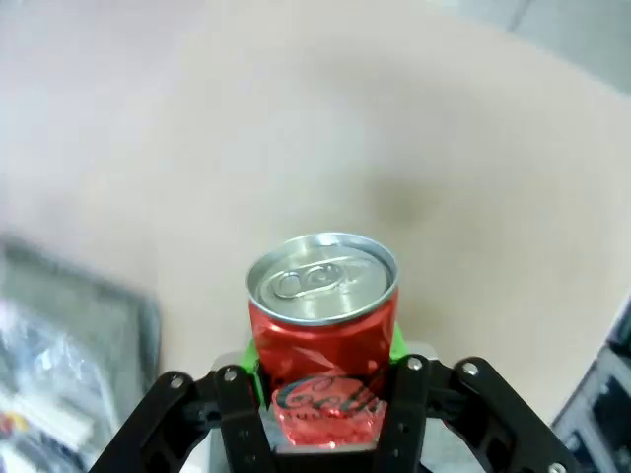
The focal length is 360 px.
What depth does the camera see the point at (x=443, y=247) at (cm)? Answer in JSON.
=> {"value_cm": 27.4}
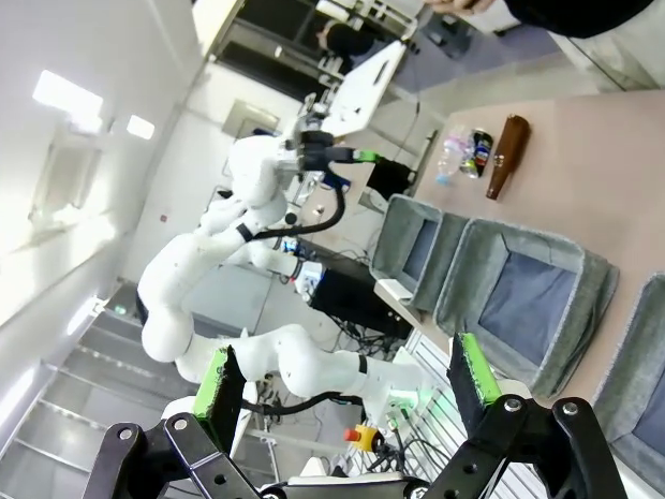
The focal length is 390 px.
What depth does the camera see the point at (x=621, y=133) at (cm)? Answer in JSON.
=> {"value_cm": 51.8}
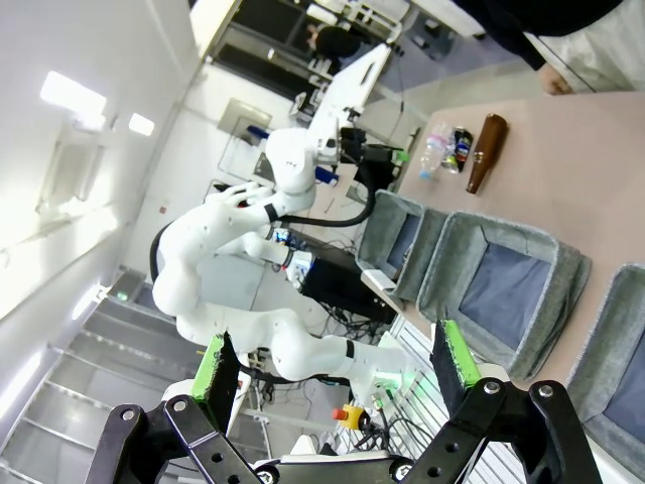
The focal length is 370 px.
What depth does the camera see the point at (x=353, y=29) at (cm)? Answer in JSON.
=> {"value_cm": 417.9}
